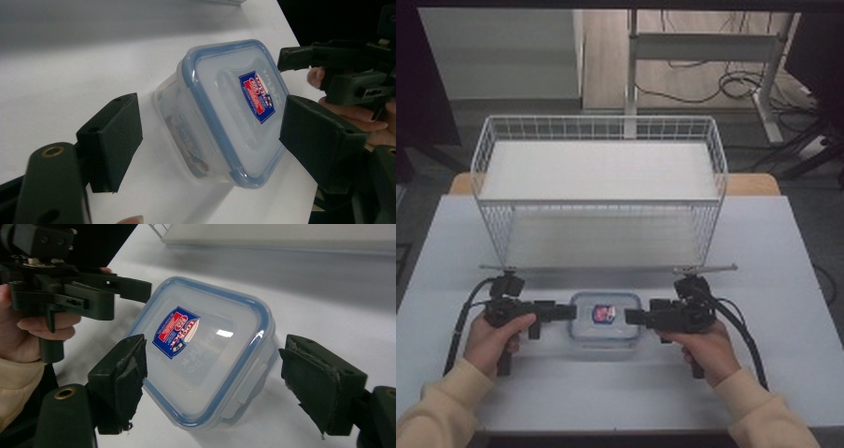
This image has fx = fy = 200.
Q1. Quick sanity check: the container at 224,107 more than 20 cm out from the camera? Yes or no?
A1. no

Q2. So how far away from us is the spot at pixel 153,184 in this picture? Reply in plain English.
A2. The spot at pixel 153,184 sits about 12.9 cm away.

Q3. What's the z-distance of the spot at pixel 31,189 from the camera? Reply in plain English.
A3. About 5.2 cm from the camera.

